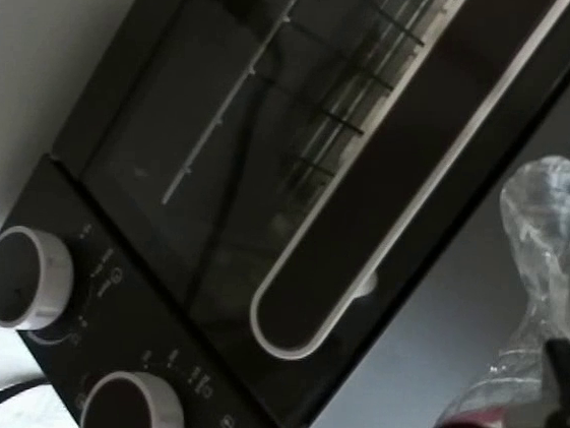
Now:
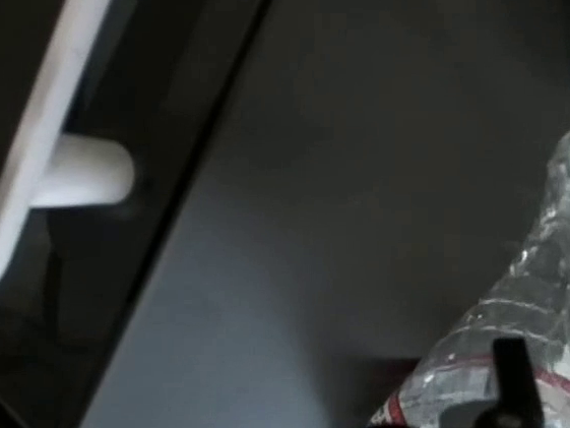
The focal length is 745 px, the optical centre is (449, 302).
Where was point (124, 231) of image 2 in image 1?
[362, 309]
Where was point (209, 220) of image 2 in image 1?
[414, 312]
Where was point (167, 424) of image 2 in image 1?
[354, 424]
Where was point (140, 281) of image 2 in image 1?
[369, 342]
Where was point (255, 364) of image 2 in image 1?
[409, 393]
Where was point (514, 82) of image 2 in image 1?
out of view
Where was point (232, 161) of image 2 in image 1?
[435, 282]
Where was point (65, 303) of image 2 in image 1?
hidden
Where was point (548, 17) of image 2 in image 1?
out of view
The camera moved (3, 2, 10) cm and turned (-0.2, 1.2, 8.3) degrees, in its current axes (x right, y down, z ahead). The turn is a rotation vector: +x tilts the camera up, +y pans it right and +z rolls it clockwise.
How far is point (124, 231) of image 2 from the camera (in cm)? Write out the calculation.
In image 1: (362, 309)
Lens distortion: small
With the camera's turn undone = (362, 309) rotated by (0.2, -1.2, -8.3) degrees = (348, 320)
Parallax in x = 348 - 124 = 224 px
Pixels from centre = 348 - 449 = -101 px
Depth = (focal length × move right - pixels from centre × move ahead) / parallax = (745 × 3 - (-101) × 10) / 224 = (2235 - (-1010)) / 224 = 3245 / 224 = 14.5 cm
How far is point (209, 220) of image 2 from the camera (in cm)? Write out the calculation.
In image 1: (414, 312)
Lens distortion: small
With the camera's turn undone = (414, 312) rotated by (0.2, -1.2, -8.3) degrees = (400, 316)
Parallax in x = 400 - 209 = 191 px
Pixels from centre = 400 - 449 = -49 px
Depth = (focal length × move right - pixels from centre × move ahead) / parallax = (745 × 3 - (-49) × 10) / 191 = (2235 - (-490)) / 191 = 2725 / 191 = 14.3 cm
